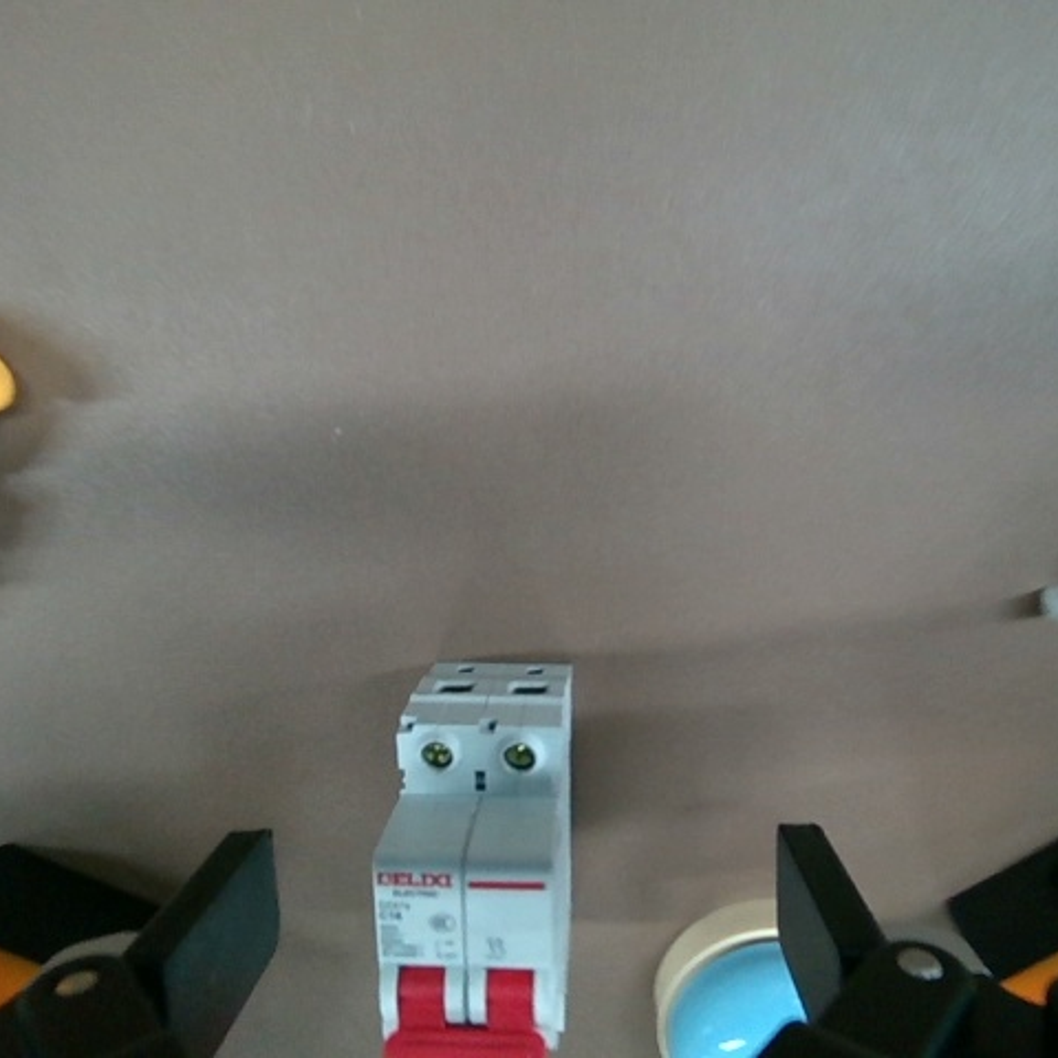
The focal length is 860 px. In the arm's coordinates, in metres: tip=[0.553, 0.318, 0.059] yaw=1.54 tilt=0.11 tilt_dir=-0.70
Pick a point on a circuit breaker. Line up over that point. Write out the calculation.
Circuit breaker: pixel (472, 884)
Where the gripper would land: (530, 822)
Error right in the picture ≈ -0.010 m
Error up in the picture ≈ -0.008 m
Picture right, in the arm's axes = (cos(yaw), sin(yaw)) = (cos(1.54), sin(1.54)) = (0.031, 1.000)
Picture up, in the arm's axes = (-sin(yaw), cos(yaw)) = (-1.000, 0.031)
Move = error right · picture right + error up · picture up = -0.010 · (0.031, 1.000) + (-0.008) · (-1.000, 0.031) = (0.008, -0.010) m
New position = tip + move = (0.553, 0.318) + (0.008, -0.010) = (0.561, 0.308) m
Length of the move = √(0.008² + (-0.010)²) = 0.013 m
Lined up already (within 0.02 m)? 0.013 < 0.02, so yes
